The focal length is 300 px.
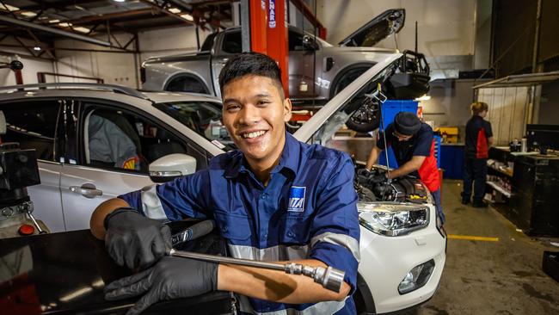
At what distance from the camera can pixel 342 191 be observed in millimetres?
1056

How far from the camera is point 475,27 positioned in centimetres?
852

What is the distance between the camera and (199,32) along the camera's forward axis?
40.1ft

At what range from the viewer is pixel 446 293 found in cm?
270

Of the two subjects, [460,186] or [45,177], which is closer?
[45,177]

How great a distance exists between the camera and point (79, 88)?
253 centimetres

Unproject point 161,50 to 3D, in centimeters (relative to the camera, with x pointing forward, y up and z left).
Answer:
(1296, 467, 516)

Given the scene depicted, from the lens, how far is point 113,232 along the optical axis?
35.5 inches

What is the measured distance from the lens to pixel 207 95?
3.21 meters

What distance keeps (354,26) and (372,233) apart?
9101mm

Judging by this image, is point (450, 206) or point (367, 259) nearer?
point (367, 259)

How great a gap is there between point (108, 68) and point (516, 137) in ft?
51.5

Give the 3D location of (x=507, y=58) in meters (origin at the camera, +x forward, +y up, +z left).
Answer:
(7.80, 2.61, -6.00)

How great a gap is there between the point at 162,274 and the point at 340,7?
33.4 feet

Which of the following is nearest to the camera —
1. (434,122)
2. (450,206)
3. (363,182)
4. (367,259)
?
(367,259)

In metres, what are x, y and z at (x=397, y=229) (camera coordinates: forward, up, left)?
(1.72, -0.42, -0.69)

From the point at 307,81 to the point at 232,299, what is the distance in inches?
182

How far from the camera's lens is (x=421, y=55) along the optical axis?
408 centimetres

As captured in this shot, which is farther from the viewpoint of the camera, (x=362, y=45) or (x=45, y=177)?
(x=362, y=45)

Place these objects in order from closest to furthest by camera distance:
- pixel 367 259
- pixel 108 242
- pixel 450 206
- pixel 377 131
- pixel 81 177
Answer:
pixel 108 242 → pixel 367 259 → pixel 81 177 → pixel 377 131 → pixel 450 206

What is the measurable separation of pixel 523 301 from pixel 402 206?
182 cm

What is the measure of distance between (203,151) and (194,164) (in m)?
0.21

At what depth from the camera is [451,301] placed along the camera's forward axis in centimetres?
258
